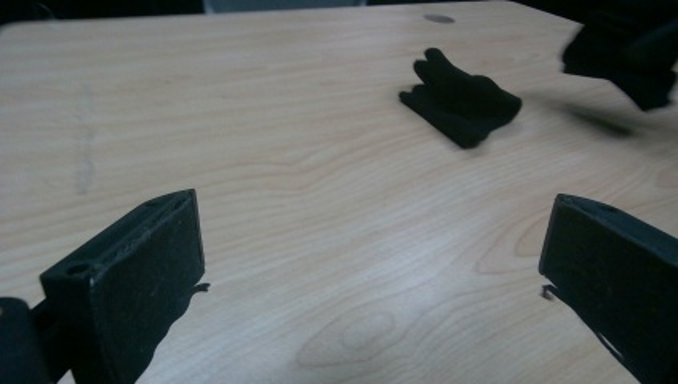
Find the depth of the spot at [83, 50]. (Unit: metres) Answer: 0.348
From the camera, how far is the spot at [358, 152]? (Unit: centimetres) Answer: 24.7
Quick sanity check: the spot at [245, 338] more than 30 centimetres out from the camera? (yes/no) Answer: No.
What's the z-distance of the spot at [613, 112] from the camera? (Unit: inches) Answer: 13.0
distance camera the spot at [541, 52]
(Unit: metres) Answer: 0.457
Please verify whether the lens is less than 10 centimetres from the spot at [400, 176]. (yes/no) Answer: No.
